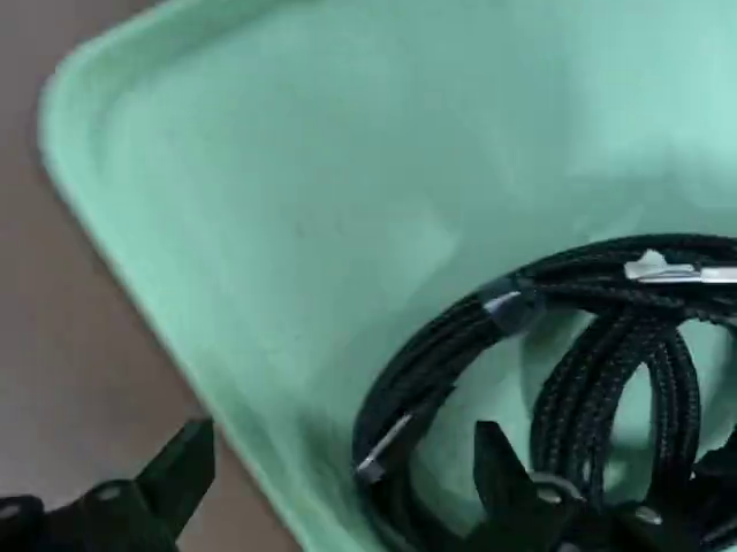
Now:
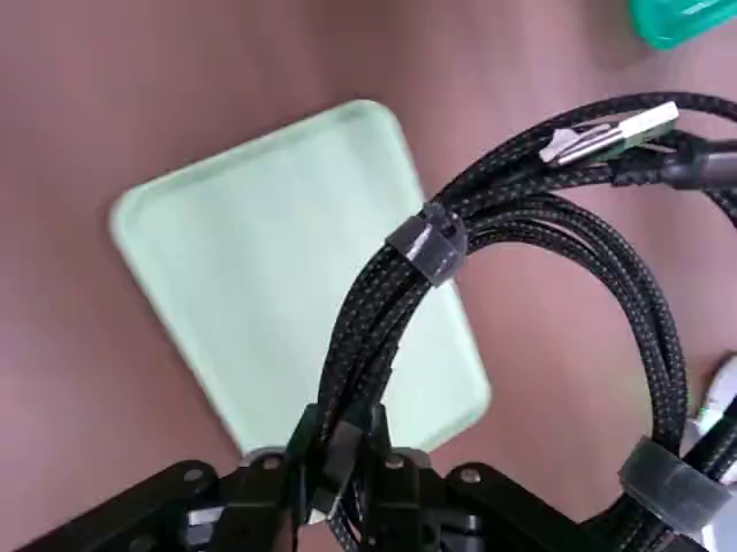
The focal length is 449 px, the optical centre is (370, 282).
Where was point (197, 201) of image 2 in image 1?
[183, 90]
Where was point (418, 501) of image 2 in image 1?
on the gripper
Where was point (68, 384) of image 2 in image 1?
out of view
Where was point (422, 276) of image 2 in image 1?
moved
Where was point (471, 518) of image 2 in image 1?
on the gripper
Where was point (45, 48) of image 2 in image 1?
out of view
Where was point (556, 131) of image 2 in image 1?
moved
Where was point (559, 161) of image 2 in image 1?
moved
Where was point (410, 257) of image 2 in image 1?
moved
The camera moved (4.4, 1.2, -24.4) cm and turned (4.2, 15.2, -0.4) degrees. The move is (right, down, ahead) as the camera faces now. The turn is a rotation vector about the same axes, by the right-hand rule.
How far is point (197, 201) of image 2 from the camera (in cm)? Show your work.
Match in image 1: (183, 90)
Lens distortion: small
Without the rotation = (183, 90) rotated by (-4.2, -15.2, 0.4) degrees = (32, 98)
Shift in x = 32 - 197 = -165 px
Pixels from centre = 32 - 370 = -338 px
Depth = (focal length × move right - pixels from centre × move ahead) / shift = (449 × 4.4 - (-338) × (-24.4)) / (-165) = (1975.6 - 8247.2) / (-165) = -6271.6 / (-165) = 38.0 cm
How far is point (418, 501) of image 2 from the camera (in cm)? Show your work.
Match in image 1: it moves with the camera, so can't triangulate
Depth by eye ≈ 9.3 cm
